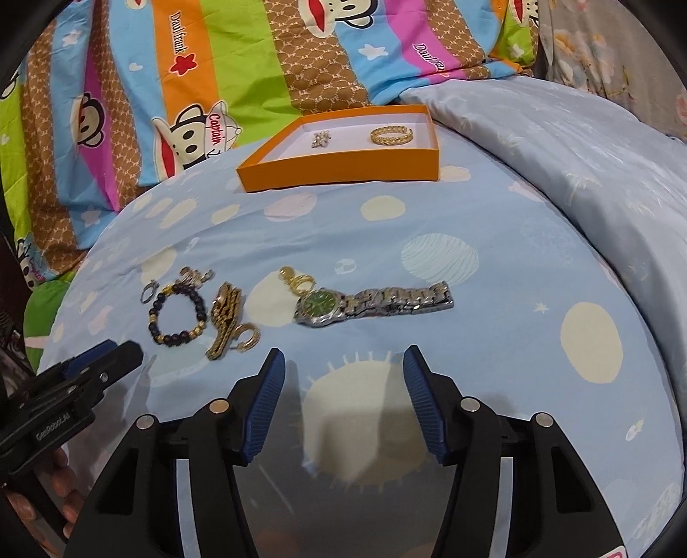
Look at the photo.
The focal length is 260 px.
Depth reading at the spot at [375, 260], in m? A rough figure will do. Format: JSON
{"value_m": 0.17}
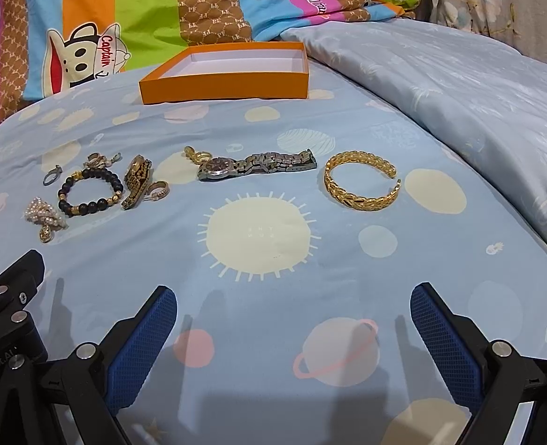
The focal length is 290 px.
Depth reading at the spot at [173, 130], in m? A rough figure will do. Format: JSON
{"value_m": 0.27}
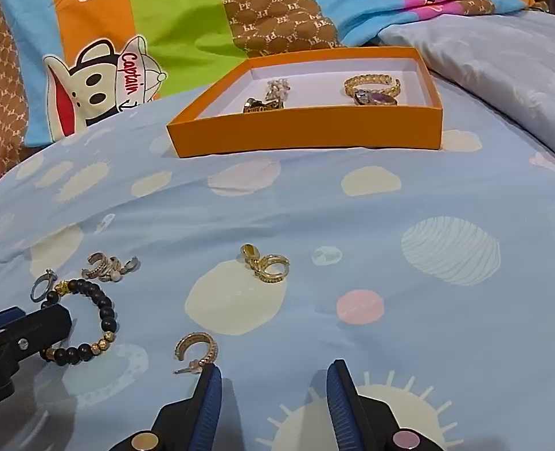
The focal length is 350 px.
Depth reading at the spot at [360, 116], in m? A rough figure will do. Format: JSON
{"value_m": 0.23}
